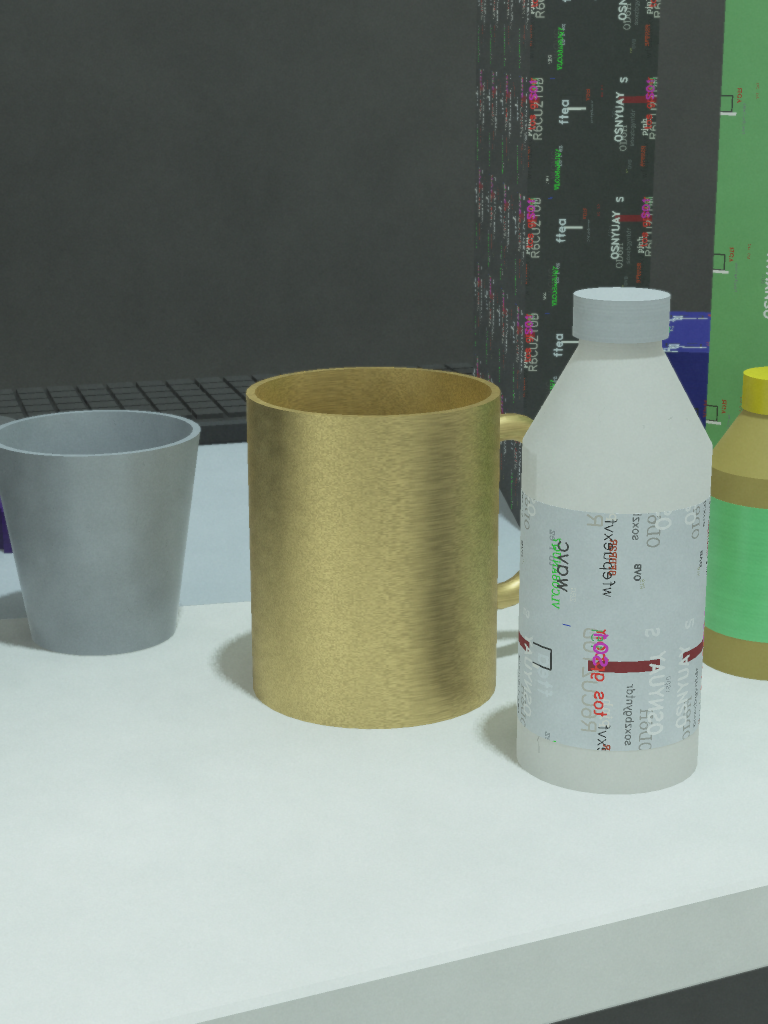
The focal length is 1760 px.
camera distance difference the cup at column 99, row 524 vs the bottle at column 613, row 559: 124mm.
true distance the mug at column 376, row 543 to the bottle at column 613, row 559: 92mm.
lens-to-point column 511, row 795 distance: 562mm.
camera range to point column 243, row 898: 496mm.
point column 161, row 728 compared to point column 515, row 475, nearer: Point column 161, row 728.
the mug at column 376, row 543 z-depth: 597mm.
